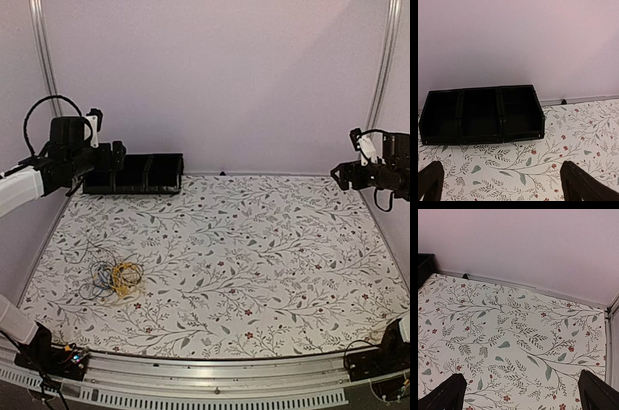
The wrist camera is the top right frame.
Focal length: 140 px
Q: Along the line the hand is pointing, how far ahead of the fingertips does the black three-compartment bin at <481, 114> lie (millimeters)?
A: 353 millimeters
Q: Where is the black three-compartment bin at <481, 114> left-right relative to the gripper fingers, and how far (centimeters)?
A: Left: 7.1 centimeters
